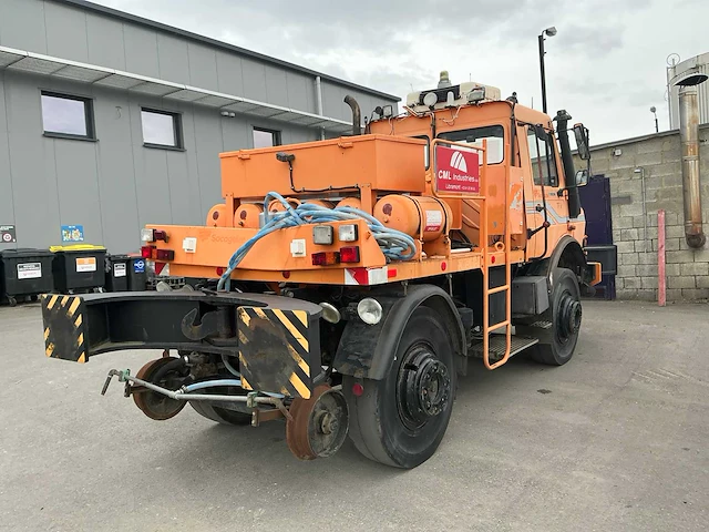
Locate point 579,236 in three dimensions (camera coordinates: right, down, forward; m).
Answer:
(2.73, -0.36, 6.72)

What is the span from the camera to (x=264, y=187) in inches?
165

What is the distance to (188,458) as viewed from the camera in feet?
12.5

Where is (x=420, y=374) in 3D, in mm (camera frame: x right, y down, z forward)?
(414, 678, 3480)

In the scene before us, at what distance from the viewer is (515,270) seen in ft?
17.9

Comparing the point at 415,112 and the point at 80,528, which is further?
the point at 415,112

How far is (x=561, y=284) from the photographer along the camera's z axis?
233 inches

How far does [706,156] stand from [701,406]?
21.2 ft

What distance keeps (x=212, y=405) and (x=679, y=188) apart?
370 inches

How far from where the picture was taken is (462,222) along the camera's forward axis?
482 cm

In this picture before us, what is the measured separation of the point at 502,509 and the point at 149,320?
7.74 ft

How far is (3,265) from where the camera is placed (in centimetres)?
1087

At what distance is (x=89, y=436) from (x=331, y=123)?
604 inches

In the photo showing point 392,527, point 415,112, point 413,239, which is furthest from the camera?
point 415,112

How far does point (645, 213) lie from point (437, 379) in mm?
8217

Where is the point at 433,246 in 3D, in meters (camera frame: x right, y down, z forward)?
(0.57, -0.14, 3.99)

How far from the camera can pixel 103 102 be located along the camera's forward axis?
42.9 ft

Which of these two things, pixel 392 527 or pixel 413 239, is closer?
pixel 392 527

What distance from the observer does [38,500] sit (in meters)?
3.26

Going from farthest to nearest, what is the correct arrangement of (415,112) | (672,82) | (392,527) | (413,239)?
(672,82) → (415,112) → (413,239) → (392,527)

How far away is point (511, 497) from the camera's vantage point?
10.3ft

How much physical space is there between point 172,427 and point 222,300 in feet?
5.87

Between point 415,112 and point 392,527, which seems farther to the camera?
point 415,112
